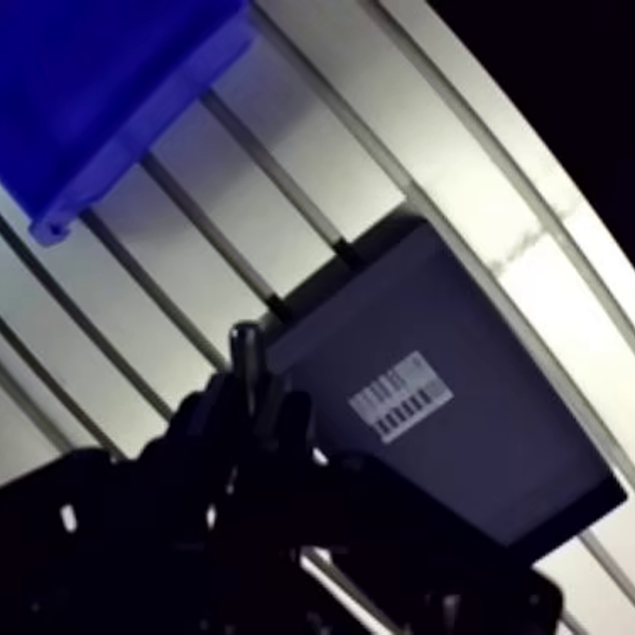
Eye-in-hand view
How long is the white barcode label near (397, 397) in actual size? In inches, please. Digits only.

2.0

